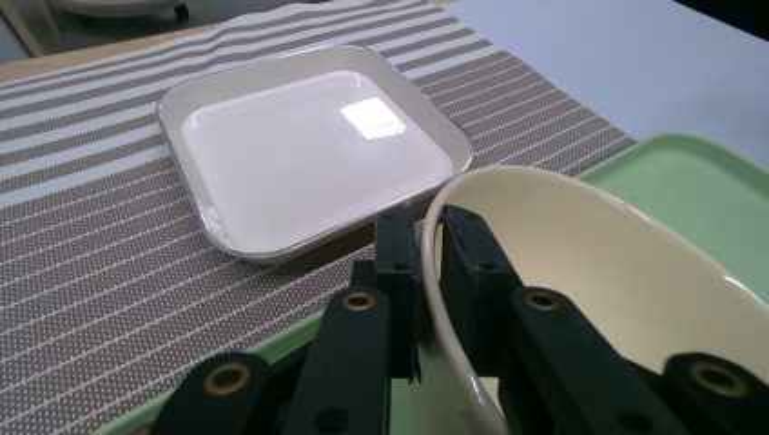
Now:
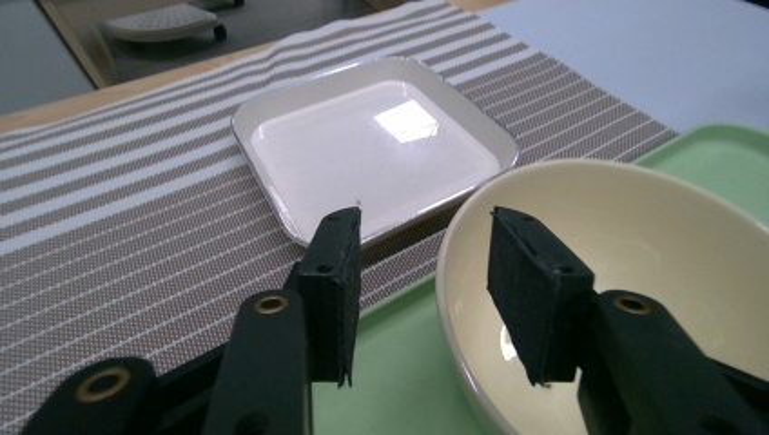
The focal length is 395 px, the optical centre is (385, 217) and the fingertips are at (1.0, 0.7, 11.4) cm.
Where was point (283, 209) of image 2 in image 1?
[209, 208]
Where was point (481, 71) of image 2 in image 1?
[442, 66]
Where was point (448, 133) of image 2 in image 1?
[402, 130]
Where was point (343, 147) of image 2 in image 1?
[286, 141]
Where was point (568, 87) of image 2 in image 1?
[530, 88]
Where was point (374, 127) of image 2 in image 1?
[323, 120]
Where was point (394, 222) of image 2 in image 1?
[336, 224]
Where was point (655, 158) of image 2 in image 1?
[613, 166]
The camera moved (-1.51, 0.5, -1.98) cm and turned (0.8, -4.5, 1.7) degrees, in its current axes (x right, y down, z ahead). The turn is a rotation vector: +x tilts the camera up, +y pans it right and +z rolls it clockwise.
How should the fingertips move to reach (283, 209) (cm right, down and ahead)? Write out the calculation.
Same point in image 1: (209, 208)
Lens distortion: small
Corrected for the turn = (209, 208) rotated by (-0.8, 4.5, -1.7) degrees = (245, 218)
Parallax in x = 245 − 283 = -38 px
Pixels from centre = 245 − 385 = -140 px
Depth = (focal length × move right − pixels from centre × move ahead) ÷ parallax = (395 × (-1.51) − (-140) × (-1.98)) ÷ (-38) = (-596.45 − 277.2) ÷ (-38) = -873.65 ÷ (-38) = 23.0 cm
Right of the camera = (x − centre x) × depth ÷ focal length = (283 − 385) × 23.0 ÷ 395 = -5.9 cm
Down from the camera = (y − centre y) × depth ÷ focal length = (209 − 217) × 23.0 ÷ 395 = -0.5 cm
Offset = (right, down, depth) − fingertips = (-5.9, -0.5, 23.0) − (1.0, 0.7, 11.4) = (-6.9, -1.2, 11.6) cm
Between the fingers? no
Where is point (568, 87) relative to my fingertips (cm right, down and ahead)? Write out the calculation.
Same point in image 1: (530, 88)
Lens distortion: small
Corrected for the turn = (530, 88) rotated by (-0.8, 4.5, -1.7) degrees = (562, 85)
Parallax in x = 562 − 568 = -6 px, too small to triangulate
Depth ≈ 31.3 cm
Right of the camera = (x − centre x) × depth ÷ focal length = (568 − 385) × 31.3 ÷ 395 = 14.5 cm
Down from the camera = (y − centre y) × depth ÷ focal length = (87 − 217) × 31.3 ÷ 395 = -10.3 cm
Offset = (right, down, depth) − fingertips = (14.5, -10.3, 31.3) − (1.0, 0.7, 11.4) = (13.5, -11.0, 19.9) cm
Between the fingers? no
